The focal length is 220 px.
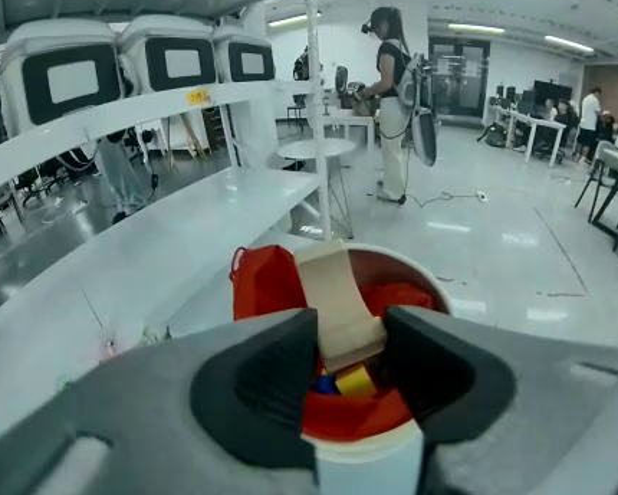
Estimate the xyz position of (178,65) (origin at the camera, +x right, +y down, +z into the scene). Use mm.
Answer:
(-386, -467, 437)

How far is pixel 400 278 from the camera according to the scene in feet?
0.702

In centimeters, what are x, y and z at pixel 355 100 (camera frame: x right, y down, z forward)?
(38.1, -130.9, 161.6)

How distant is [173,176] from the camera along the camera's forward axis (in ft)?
8.034

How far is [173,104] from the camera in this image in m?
0.350

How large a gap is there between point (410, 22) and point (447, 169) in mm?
2970

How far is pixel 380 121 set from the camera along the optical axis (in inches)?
56.98

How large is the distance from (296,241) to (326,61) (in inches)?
154.81

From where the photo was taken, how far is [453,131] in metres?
3.801

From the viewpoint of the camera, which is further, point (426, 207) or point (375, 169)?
point (375, 169)

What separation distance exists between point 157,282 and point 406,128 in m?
1.723

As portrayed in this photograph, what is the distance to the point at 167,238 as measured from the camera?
0.682m

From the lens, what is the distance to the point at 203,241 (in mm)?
655

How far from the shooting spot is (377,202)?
192.3 cm

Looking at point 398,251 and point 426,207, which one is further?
point 426,207

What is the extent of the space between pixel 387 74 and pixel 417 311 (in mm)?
1710

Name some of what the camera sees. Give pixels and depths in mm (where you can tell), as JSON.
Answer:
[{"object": "yellow block", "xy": [357, 380]}, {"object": "blue block", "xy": [325, 384]}, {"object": "flat tan wooden block", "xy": [341, 294], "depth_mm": 123}]
